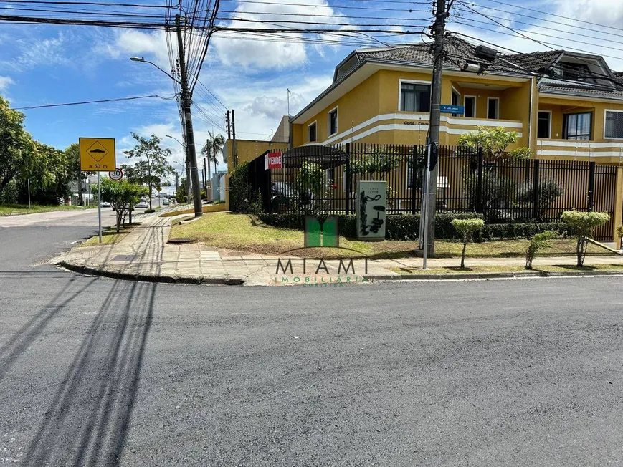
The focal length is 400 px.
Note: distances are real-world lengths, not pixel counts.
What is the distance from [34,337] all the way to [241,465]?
347 cm

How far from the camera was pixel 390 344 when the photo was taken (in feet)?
15.1

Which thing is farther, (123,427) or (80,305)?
(80,305)

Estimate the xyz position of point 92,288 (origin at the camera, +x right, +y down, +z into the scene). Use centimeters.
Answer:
(-397, 99, 731)

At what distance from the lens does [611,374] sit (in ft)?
12.8

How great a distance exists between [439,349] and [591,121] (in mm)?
25612

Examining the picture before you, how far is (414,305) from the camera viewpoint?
6459 millimetres

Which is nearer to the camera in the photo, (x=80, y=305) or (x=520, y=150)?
(x=80, y=305)

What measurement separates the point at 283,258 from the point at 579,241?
793 centimetres

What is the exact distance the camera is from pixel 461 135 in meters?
19.4

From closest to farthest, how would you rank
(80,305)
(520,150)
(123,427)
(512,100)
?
(123,427) < (80,305) < (520,150) < (512,100)

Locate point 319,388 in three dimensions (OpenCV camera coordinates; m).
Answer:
(0.07, 1.36, 3.52)

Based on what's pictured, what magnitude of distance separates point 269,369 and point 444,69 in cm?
1788

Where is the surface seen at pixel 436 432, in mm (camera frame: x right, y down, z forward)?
(894, 1431, 2886)

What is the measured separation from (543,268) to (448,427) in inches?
343

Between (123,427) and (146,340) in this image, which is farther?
(146,340)

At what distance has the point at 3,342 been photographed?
4432mm

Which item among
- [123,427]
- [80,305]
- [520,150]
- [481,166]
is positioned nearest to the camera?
[123,427]

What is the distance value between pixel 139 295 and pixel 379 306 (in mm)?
4058

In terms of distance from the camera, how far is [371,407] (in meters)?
3.21

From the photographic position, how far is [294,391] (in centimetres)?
345

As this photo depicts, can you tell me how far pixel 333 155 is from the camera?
13679mm

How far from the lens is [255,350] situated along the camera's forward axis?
436 cm
